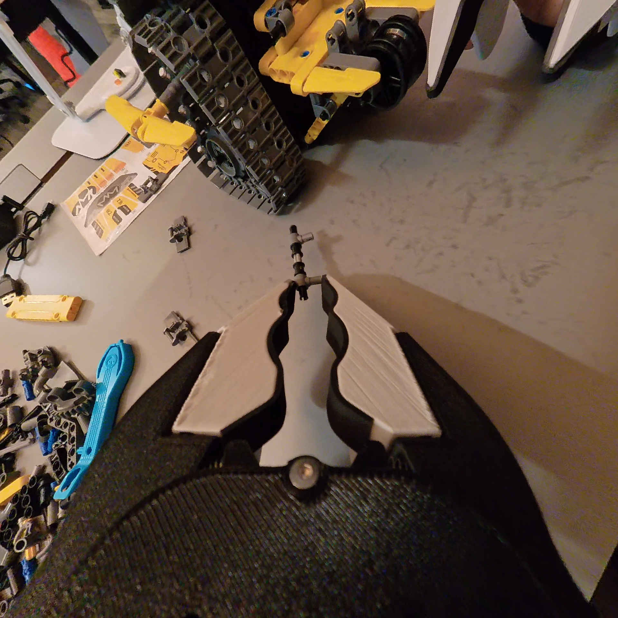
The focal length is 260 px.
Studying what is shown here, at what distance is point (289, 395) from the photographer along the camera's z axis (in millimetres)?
154

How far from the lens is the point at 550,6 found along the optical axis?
13.7 centimetres

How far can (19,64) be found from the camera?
2628mm

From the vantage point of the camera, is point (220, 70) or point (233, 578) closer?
point (233, 578)

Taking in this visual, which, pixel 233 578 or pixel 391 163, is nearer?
pixel 233 578

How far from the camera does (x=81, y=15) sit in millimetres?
1374

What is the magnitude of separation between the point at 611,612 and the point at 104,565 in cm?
16.5

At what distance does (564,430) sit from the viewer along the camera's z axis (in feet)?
0.373

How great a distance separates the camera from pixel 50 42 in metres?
1.850

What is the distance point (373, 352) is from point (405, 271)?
0.090 m

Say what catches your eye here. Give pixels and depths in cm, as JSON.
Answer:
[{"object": "sticker sheet", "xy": [117, 194], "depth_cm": 28.1}, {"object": "grey table", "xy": [468, 200], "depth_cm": 16.2}]

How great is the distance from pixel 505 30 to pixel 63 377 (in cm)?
43.9

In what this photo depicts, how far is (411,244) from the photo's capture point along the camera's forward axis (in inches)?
6.44

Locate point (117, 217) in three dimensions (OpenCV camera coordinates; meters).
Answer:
(-0.197, -0.094, 0.266)

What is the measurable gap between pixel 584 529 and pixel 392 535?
12.1 centimetres

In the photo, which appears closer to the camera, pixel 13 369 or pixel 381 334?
pixel 381 334

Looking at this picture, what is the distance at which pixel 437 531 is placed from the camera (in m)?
0.045

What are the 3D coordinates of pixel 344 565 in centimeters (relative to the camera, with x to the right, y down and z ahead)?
(0.6, 4.0, 4.1)
